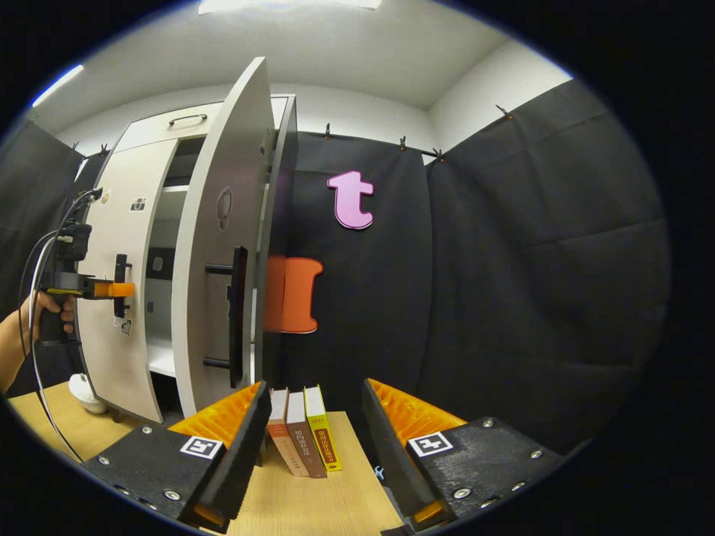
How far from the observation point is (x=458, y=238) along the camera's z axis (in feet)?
3.101

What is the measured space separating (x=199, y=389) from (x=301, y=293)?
713 mm

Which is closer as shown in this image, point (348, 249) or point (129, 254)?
point (129, 254)

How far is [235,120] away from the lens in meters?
0.185

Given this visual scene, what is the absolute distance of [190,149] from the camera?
16.68 inches

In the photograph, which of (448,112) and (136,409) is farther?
(448,112)

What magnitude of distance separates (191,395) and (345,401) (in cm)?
88.0

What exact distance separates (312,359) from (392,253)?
1.895ft

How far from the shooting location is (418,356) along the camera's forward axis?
94.4 cm

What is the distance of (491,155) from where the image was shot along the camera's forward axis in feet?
2.405

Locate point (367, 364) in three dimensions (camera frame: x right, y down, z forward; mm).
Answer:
(54, 439, 894)

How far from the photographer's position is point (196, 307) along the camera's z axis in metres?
0.162

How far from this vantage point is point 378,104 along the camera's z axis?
1.309 metres

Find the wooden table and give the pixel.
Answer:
(326,499)

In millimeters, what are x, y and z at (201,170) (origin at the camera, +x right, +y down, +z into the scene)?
(-127, -96, 154)

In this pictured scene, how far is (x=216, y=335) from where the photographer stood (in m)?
0.208

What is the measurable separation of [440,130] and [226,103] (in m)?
1.680

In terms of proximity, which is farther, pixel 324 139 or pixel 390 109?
pixel 390 109
